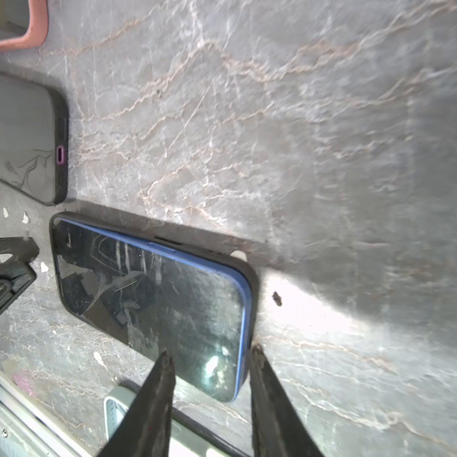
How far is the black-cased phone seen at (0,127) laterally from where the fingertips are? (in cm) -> 14.8 centimetres to the left to line up with the black-cased phone seen at (0,127).
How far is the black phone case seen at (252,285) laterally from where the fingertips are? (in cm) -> 2.2 centimetres to the right to line up with the black phone case seen at (252,285).
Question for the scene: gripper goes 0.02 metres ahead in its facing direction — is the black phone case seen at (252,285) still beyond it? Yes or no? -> yes
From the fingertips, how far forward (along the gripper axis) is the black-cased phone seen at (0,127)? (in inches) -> Looks like 5.2 inches.
